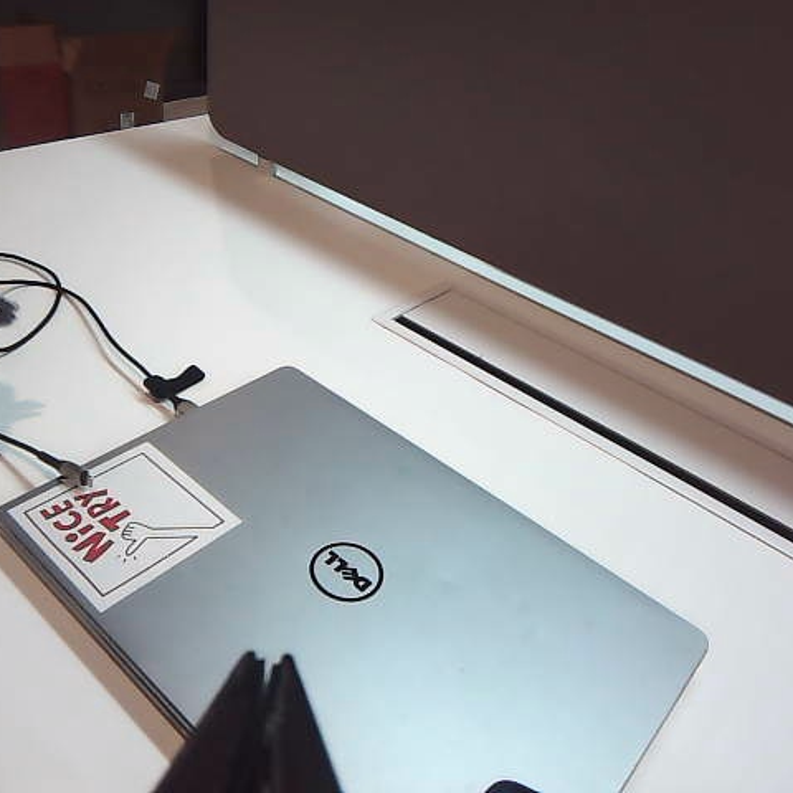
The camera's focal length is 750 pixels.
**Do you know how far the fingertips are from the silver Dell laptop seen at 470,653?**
30.4 cm.

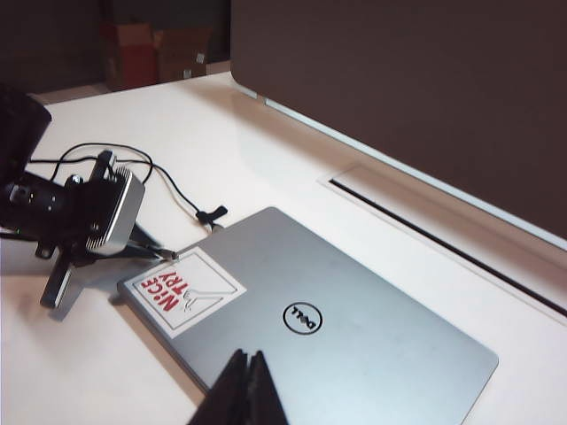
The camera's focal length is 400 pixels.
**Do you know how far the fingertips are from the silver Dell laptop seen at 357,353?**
31.1 cm.

